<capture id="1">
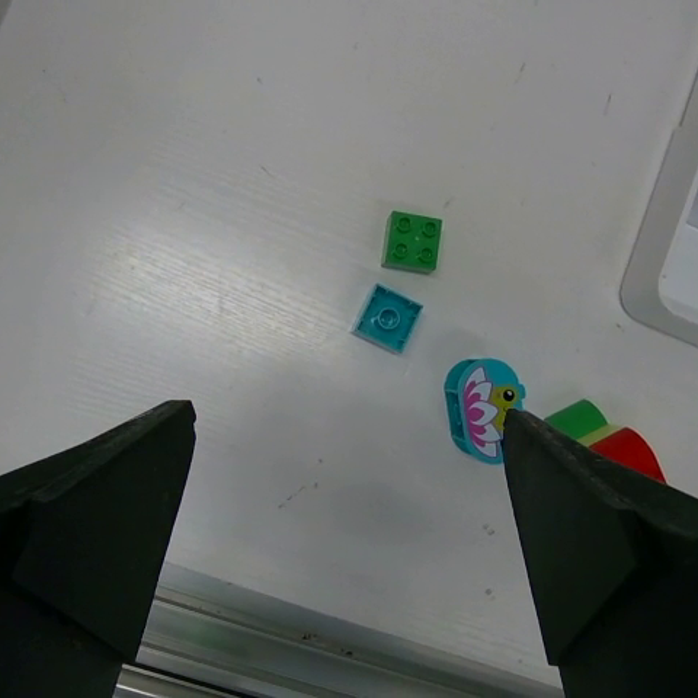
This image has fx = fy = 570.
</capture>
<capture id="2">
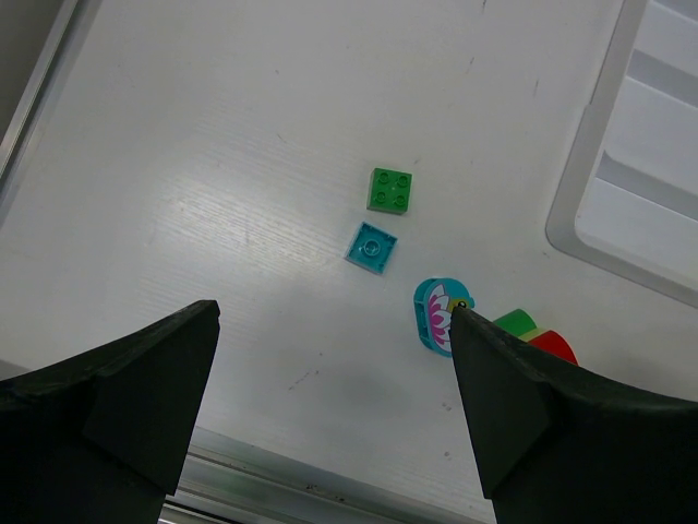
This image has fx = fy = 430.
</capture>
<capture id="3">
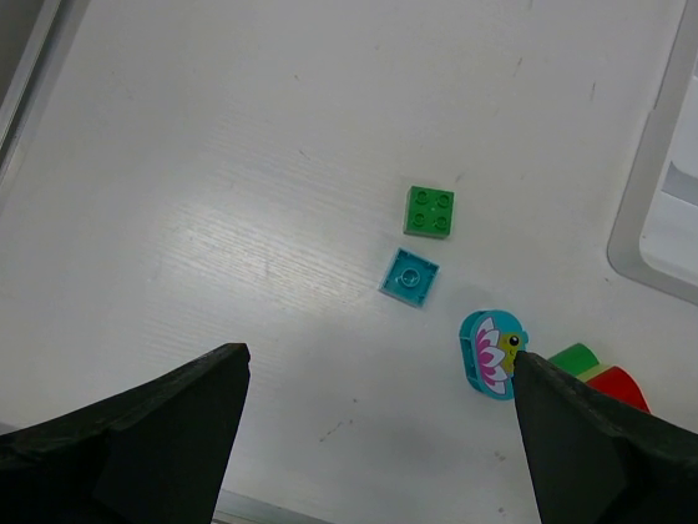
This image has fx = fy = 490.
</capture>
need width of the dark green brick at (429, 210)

Roughly 3.2 centimetres

